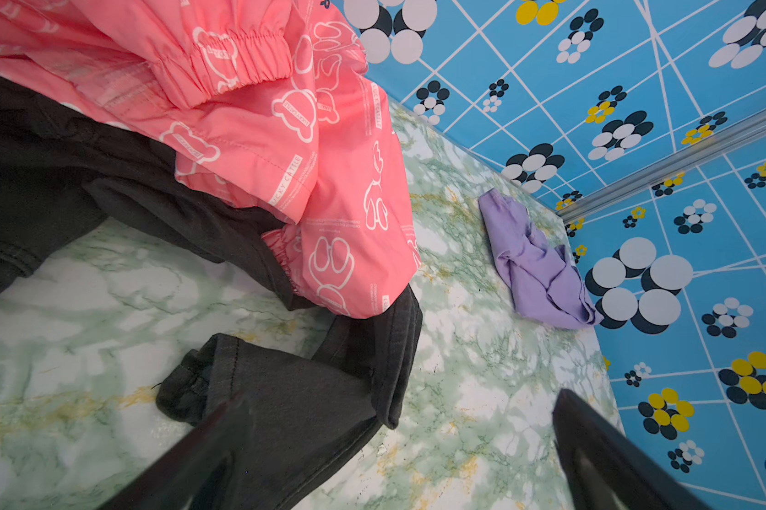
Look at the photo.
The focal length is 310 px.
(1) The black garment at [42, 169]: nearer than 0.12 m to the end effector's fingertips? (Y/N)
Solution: N
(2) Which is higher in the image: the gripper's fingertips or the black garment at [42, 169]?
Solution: the black garment at [42, 169]
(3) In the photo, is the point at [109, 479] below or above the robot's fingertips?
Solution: below
